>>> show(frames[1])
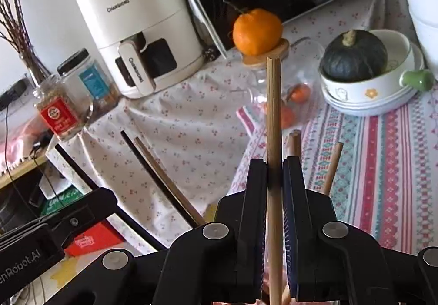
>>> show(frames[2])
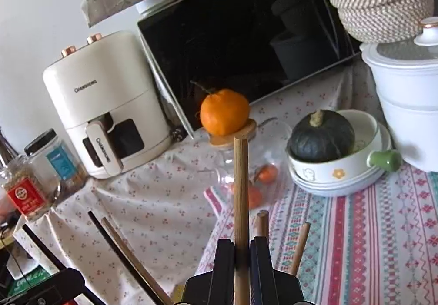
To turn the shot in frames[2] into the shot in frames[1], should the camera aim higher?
No.
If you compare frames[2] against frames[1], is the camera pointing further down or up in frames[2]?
Up.
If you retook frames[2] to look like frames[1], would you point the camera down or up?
Down.
